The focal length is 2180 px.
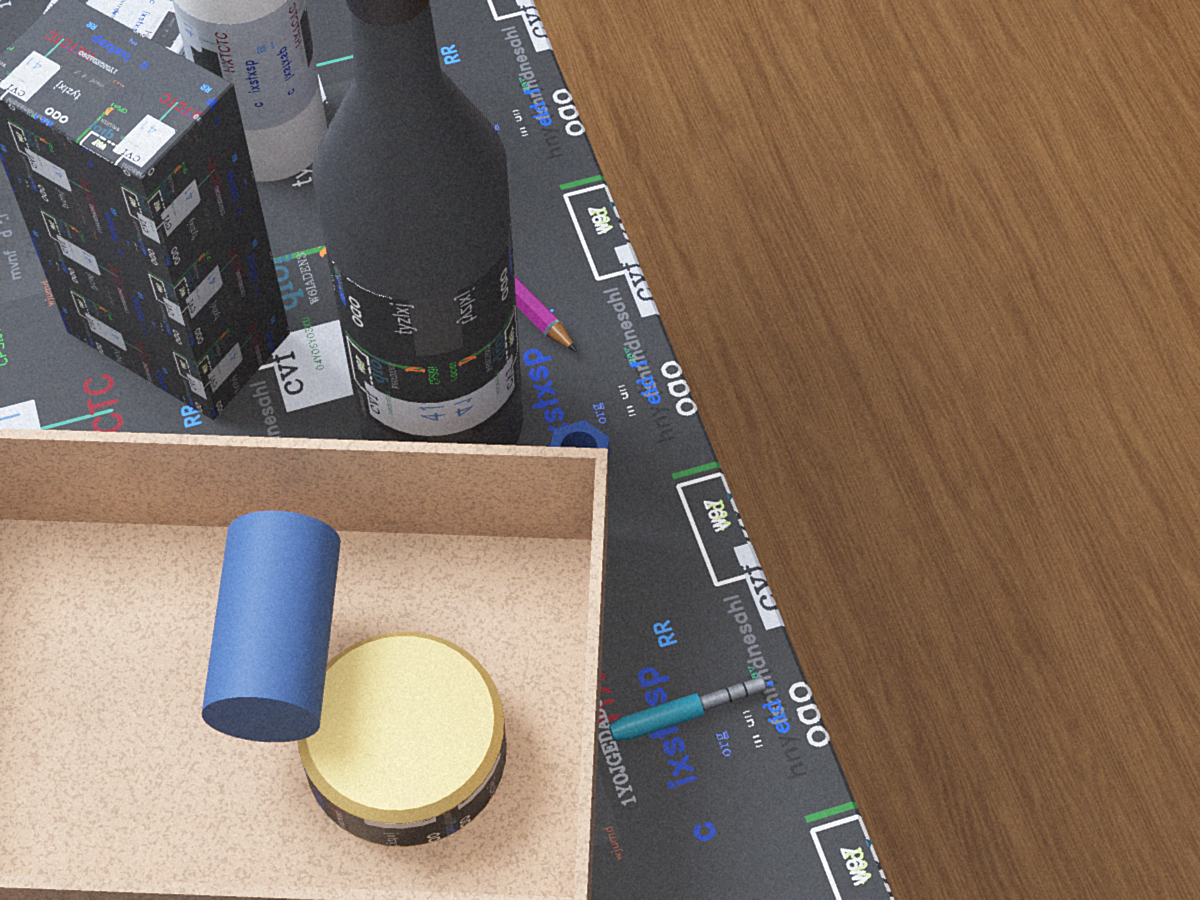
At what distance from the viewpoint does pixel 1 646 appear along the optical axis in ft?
3.111

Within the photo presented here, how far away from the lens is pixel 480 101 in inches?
43.58

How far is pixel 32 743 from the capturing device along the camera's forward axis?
92.5 centimetres

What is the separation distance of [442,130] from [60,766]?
32.3cm

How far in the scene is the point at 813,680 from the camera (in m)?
1.962

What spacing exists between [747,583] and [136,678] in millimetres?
269

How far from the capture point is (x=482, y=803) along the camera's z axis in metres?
0.899

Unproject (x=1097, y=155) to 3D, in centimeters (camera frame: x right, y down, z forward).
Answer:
(51.7, -30.6, 226.6)

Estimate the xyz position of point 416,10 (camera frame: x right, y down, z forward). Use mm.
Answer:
(-64, -153, 759)

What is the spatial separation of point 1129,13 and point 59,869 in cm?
179.2

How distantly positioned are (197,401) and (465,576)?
153 millimetres

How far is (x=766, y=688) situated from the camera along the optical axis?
934mm

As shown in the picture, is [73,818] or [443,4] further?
[443,4]

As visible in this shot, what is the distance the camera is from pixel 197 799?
35.90 inches

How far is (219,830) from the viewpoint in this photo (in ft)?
2.969

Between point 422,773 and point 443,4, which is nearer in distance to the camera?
point 422,773

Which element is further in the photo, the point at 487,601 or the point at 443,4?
the point at 443,4
